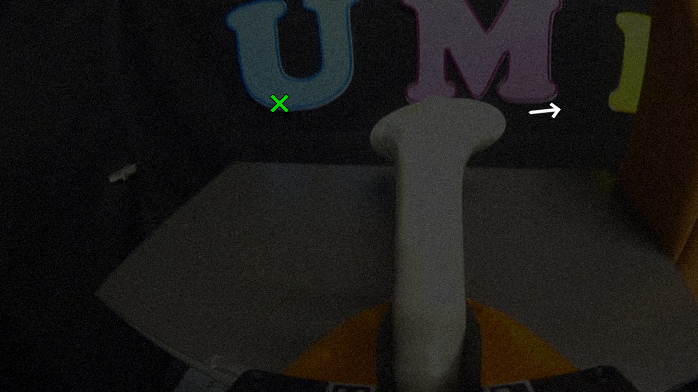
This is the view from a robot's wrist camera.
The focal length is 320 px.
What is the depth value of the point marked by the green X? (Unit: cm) 73.4 cm.
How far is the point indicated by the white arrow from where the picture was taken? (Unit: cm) 62.5 cm.
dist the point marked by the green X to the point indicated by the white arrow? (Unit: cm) 67.9 cm.
